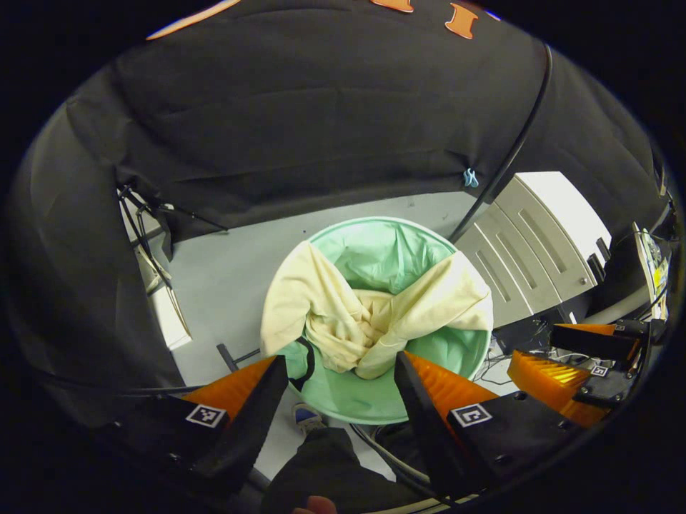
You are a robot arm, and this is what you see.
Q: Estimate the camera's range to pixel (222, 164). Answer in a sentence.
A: The distance between the lens and pixel (222, 164) is 594 millimetres.
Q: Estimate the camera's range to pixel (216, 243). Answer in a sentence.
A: The distance between the lens and pixel (216, 243) is 834 millimetres.
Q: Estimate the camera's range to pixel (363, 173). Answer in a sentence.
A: The distance between the lens and pixel (363, 173) is 799 millimetres.
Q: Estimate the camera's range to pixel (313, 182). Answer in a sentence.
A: The distance between the lens and pixel (313, 182) is 784 millimetres.
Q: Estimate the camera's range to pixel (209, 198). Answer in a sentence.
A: The distance between the lens and pixel (209, 198) is 690 millimetres.
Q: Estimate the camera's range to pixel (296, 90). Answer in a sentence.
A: The distance between the lens and pixel (296, 90) is 450 millimetres.
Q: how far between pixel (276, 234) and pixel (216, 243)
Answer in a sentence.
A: The Euclidean distance from pixel (276, 234) to pixel (216, 243) measures 258 millimetres.
